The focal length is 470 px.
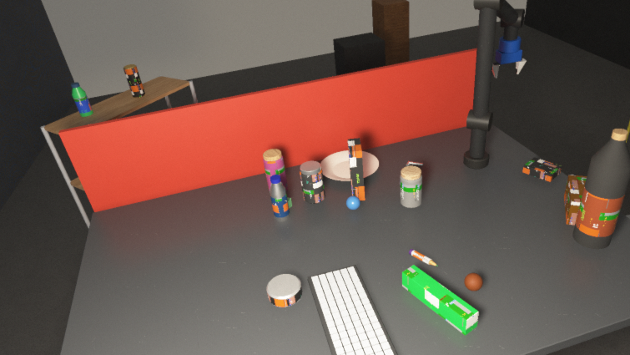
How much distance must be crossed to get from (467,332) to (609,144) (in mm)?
539

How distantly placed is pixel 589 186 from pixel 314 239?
0.716m

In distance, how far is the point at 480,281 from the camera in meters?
1.076

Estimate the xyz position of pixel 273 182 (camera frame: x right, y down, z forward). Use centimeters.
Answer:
(-12.0, 1.5, 135.7)

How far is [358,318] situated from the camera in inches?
41.23

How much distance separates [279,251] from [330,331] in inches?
13.09

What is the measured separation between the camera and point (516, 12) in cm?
156.9

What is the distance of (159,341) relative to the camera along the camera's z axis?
3.544 ft

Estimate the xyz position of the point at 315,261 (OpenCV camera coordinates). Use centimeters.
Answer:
(0.2, 22.6, 124.9)

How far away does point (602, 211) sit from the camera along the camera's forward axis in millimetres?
1111

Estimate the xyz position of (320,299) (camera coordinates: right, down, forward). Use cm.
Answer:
(1.4, 29.1, 111.0)

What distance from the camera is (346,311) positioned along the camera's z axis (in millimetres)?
1068

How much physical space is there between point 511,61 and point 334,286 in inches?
43.71

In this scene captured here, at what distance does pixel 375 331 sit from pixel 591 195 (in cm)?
61.8

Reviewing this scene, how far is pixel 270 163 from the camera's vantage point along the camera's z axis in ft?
4.853

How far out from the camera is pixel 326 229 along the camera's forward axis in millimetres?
1363

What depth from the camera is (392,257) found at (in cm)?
122.9
